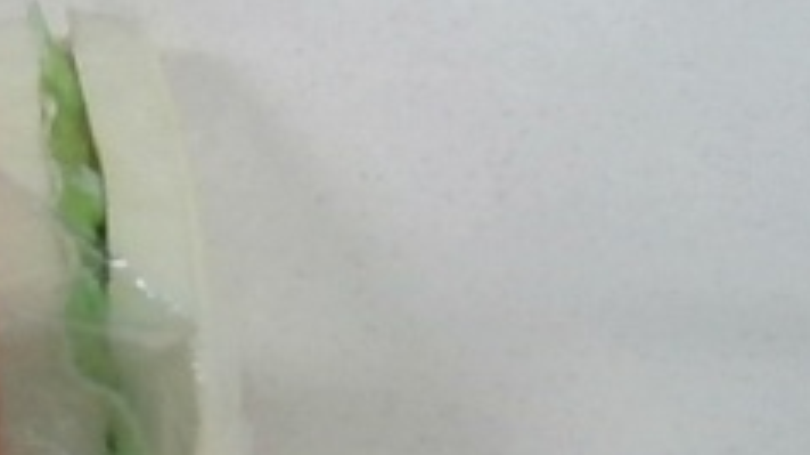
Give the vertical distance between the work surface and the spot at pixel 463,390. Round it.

Its height is 0.00 metres.

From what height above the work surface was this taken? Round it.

It's 0.22 metres up.

